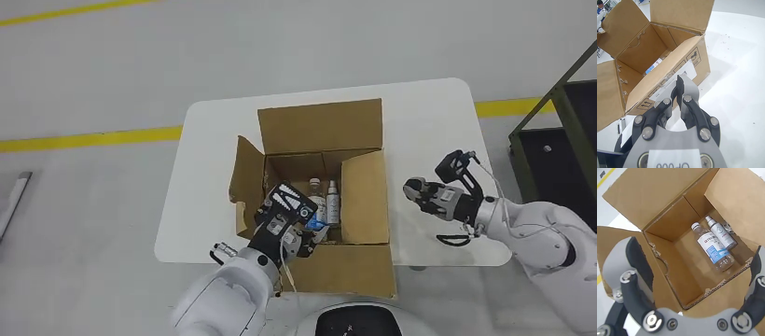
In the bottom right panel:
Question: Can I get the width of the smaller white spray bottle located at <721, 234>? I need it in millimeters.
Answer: Close to 38 mm.

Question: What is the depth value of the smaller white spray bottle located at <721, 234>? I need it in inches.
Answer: That's 14.7 in.

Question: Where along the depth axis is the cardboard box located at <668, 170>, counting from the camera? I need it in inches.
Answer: I'd say 11.3 in.

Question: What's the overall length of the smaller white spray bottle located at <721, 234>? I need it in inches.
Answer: around 5.5 in

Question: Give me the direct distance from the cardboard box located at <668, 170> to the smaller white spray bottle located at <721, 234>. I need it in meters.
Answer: Straight line: 0.229 m.

